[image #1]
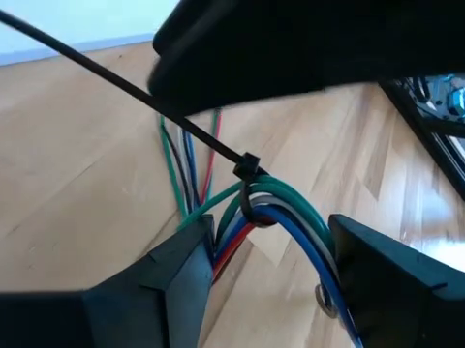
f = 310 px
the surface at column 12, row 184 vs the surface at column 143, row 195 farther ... the surface at column 143, row 195
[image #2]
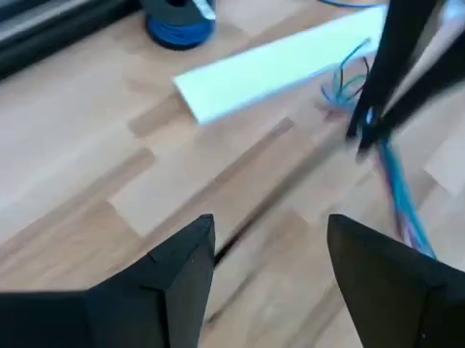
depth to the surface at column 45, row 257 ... 23.4 centimeters
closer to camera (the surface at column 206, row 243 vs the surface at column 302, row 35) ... the surface at column 206, row 243
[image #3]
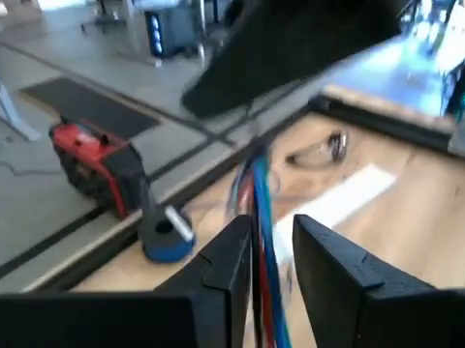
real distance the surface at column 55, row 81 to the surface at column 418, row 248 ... 345.1 centimeters
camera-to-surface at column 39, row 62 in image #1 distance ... 16.9 centimeters
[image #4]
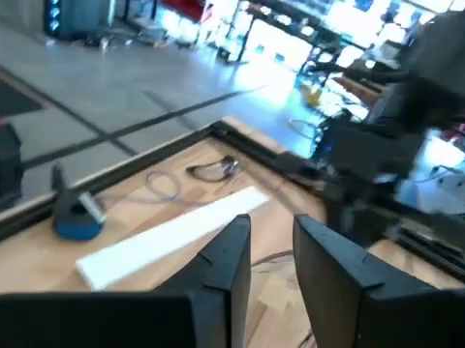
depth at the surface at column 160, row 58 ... 390.0 centimeters
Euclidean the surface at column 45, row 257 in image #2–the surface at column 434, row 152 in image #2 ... 37.0 centimeters
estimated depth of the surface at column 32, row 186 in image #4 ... 159.9 centimeters
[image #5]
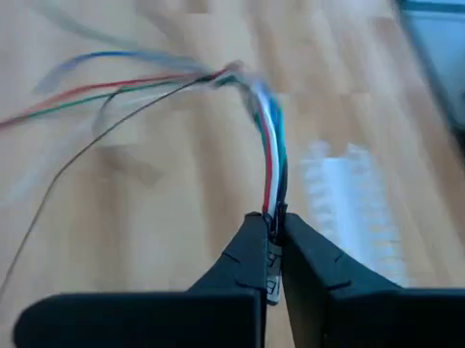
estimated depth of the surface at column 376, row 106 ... 36.9 centimeters
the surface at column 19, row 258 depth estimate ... 24.2 centimeters
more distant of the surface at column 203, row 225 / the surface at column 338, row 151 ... the surface at column 338, row 151
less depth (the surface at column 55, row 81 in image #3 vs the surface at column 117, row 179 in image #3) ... the surface at column 117, row 179 in image #3
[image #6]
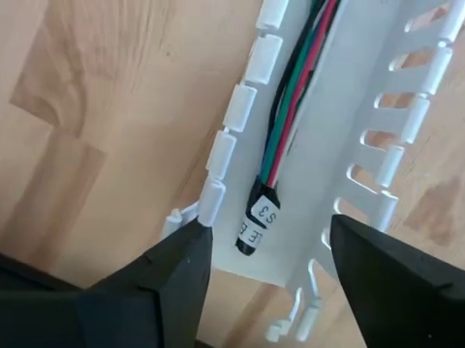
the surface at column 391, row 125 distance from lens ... 11.6 centimeters
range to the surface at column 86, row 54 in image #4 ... 324.6 centimeters
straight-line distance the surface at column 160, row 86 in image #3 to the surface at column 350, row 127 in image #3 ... 258.2 centimeters
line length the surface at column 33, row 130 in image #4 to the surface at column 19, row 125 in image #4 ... 8.7 centimeters
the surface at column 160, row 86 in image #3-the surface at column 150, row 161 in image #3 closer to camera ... the surface at column 150, row 161 in image #3
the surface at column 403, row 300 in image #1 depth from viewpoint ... 6.4 centimeters
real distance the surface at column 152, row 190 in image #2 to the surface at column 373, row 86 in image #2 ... 18.7 centimeters
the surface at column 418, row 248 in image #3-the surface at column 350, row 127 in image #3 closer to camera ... the surface at column 418, row 248 in image #3
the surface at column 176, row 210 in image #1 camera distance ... 18.6 centimeters
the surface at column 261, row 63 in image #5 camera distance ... 35.4 centimeters
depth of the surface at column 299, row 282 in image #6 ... 14.5 centimeters
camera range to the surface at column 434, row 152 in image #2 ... 31.8 centimeters
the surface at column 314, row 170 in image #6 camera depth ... 14.1 centimeters
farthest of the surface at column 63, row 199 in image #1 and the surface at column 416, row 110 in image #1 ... the surface at column 416, row 110 in image #1
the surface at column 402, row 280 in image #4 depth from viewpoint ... 6.0 centimeters
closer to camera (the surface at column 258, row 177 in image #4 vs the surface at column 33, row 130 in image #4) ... the surface at column 258, row 177 in image #4
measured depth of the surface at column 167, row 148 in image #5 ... 29.6 centimeters
